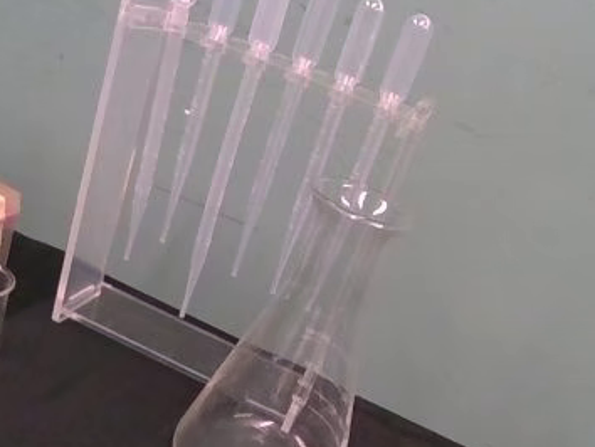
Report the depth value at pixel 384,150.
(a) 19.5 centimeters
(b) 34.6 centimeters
(b)
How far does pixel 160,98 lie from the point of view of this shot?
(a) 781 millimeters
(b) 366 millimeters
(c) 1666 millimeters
(b)
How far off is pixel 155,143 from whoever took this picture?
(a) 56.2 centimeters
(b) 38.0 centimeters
(b)
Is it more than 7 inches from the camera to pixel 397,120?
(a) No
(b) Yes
(b)
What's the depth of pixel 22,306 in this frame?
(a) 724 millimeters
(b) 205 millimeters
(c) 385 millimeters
(c)
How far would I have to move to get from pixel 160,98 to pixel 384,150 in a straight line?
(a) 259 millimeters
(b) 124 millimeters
(b)
